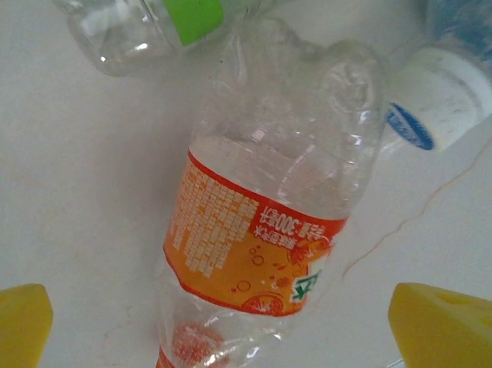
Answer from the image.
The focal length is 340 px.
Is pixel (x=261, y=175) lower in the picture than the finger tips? No.
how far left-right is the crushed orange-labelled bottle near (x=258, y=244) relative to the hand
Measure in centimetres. Something like 1.1 cm to the right.
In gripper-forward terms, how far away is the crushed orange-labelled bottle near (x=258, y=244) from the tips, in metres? Around 0.012 m to go.
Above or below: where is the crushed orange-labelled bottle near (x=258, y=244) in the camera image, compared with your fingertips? The crushed orange-labelled bottle near (x=258, y=244) appears above the fingertips in the camera image.
